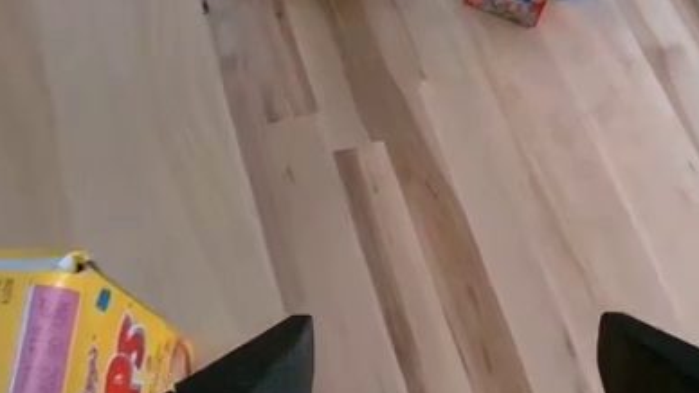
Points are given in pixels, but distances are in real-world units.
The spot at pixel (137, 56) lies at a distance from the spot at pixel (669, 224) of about 41.9 cm.
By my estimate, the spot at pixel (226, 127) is 33.2 cm from the camera.
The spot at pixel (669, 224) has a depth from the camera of 46.9 cm.
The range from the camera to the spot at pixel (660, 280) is 44.8 cm.
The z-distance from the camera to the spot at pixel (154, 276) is 29.5 cm.
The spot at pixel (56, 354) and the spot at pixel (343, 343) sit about 28.6 cm from each other.
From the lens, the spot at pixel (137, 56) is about 34.9 cm away.
